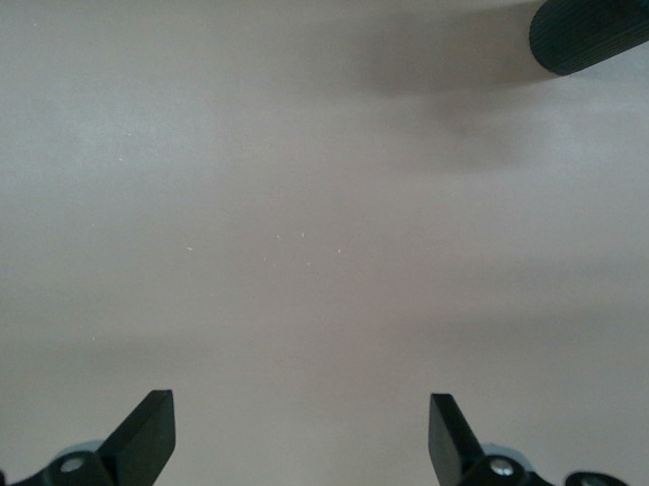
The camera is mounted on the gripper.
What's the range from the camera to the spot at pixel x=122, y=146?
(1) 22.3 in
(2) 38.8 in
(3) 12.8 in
(1)
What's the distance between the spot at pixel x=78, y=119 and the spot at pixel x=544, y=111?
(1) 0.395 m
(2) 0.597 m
(2)
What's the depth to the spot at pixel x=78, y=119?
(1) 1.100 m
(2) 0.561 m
(2)
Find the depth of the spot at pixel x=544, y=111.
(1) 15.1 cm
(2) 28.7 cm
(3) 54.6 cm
(3)
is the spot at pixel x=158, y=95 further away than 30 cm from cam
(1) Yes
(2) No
(1)
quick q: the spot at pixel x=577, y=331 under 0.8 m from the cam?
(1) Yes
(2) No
(1)
